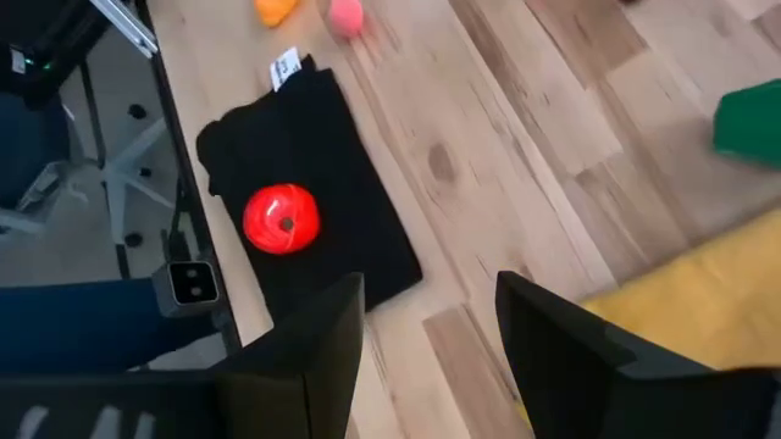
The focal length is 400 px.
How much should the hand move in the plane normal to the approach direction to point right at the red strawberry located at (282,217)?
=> 10.1 centimeters left, then 5.0 centimeters down
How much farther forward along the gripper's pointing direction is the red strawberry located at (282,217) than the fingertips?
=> Around 19.4 centimeters
